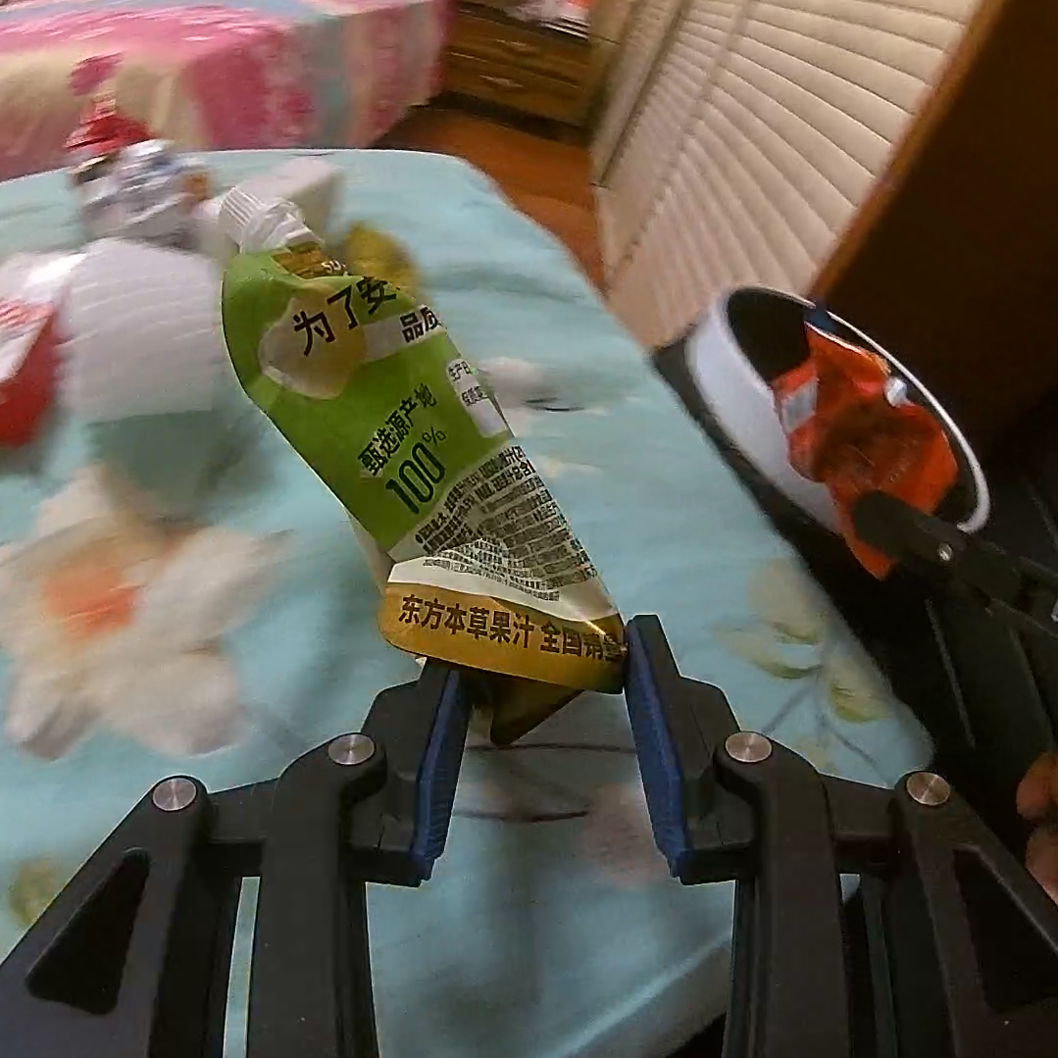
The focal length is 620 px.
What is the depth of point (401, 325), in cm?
10.4
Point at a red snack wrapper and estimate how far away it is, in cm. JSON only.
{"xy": [854, 431], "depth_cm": 21.1}
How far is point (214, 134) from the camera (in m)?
0.564
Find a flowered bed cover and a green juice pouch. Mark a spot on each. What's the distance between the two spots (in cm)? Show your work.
Flowered bed cover: pixel (178, 573), depth ≈ 16.5 cm
Green juice pouch: pixel (353, 370), depth ≈ 10.3 cm
Offset across the image ≈ 9.3 cm
Depth offset = 16.5 − 10.3 = 6.2 cm
Straight-line distance = √(offset across the image² + depth offset²) = √(9.3² + 6.2²) = 11.2 cm
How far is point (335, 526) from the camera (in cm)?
19.6
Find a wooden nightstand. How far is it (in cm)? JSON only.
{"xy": [528, 69], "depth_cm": 179.5}
